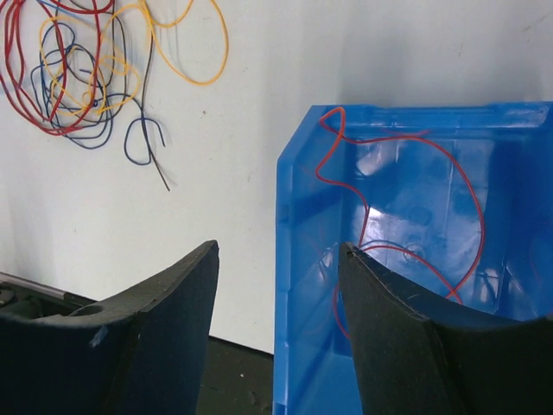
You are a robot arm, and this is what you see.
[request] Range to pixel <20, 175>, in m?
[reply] 0.486 meters
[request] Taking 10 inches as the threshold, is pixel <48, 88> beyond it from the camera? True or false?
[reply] true
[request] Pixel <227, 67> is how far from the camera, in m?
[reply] 0.319 meters
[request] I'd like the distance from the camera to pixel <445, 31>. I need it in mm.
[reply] 243 millimeters
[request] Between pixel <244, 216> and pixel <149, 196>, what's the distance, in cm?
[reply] 12.7 centimeters
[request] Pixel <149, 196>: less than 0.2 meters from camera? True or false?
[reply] false
